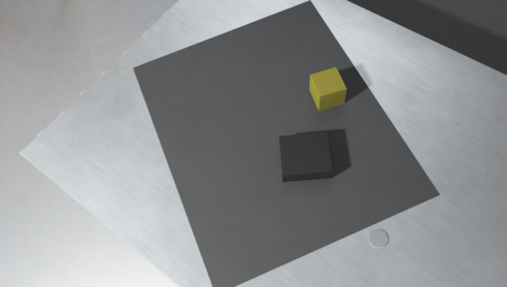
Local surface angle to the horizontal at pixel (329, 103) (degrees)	90
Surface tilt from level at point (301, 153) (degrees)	0
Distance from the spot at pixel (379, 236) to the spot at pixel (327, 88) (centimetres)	22.4
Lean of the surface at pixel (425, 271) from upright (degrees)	90
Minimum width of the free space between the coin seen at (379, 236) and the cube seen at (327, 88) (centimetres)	19.9
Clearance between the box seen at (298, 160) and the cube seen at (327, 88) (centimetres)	5.2
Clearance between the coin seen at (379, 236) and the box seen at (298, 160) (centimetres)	9.1
